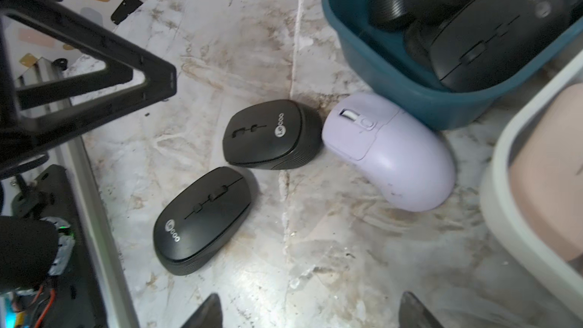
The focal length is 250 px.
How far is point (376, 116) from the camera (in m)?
0.190
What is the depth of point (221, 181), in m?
0.228
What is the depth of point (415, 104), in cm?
17.7
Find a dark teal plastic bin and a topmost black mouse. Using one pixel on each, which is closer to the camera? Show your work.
Dark teal plastic bin: pixel (439, 116), depth ≈ 17.6 cm
Topmost black mouse: pixel (273, 135), depth ≈ 21.6 cm
Compare the depths: 17.6 < 21.6
Closer: dark teal plastic bin
